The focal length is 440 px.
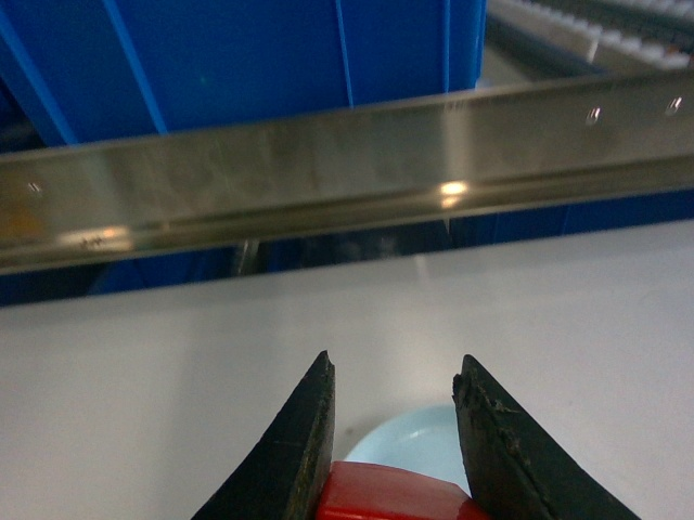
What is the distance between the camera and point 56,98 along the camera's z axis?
290 millimetres

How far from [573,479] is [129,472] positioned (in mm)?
355

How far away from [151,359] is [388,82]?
31.4cm

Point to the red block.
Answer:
(392, 494)

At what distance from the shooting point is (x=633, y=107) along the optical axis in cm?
31.1

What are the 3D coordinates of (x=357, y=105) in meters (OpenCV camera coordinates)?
(0.003, -0.114, 0.301)

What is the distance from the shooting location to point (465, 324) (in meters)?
0.387

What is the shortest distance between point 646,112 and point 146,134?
0.363 metres

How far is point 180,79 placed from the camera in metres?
0.284

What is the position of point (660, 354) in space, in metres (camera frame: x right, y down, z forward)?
(0.250, 0.069, 0.348)

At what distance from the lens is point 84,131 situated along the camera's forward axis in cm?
30.6

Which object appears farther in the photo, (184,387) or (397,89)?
(184,387)

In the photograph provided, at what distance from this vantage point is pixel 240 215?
1.146ft

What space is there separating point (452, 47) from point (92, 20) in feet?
0.734

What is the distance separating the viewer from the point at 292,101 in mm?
297

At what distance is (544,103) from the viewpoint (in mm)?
304

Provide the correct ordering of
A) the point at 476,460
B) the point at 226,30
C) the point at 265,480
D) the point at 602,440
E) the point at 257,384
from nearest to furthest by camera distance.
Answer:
the point at 265,480 < the point at 476,460 < the point at 226,30 < the point at 602,440 < the point at 257,384

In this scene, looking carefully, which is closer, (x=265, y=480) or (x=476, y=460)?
(x=265, y=480)
